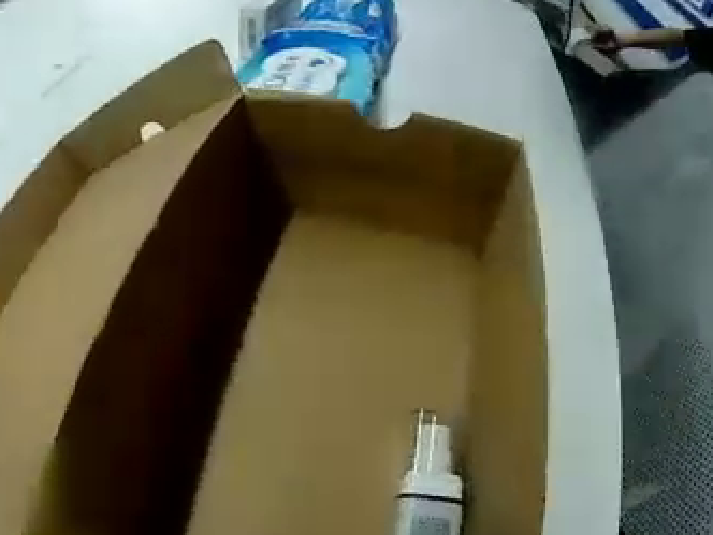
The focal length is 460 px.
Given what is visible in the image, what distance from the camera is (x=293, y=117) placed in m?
0.235

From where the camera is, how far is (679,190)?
0.302 metres

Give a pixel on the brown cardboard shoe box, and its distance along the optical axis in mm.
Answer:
(338, 325), 245 mm

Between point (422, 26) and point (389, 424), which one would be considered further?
point (422, 26)

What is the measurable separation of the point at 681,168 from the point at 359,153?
0.274 metres

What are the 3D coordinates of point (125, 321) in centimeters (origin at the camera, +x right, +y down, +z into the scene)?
(-8.6, 1.7, 15.2)

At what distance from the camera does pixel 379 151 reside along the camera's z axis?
0.246 meters

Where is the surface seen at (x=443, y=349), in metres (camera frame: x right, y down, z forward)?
(0.048, 0.044, 0.242)

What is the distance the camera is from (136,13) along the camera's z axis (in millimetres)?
544

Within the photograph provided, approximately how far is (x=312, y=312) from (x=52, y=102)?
1.297ft

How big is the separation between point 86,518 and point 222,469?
0.253ft

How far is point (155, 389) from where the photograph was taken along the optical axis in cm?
17.5

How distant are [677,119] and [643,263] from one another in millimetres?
140

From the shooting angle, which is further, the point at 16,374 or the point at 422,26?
the point at 422,26

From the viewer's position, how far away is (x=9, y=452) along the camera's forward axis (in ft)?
0.395

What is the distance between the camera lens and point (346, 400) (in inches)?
8.61

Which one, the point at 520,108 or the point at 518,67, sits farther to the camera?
the point at 518,67

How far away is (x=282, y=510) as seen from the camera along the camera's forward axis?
18.3 centimetres
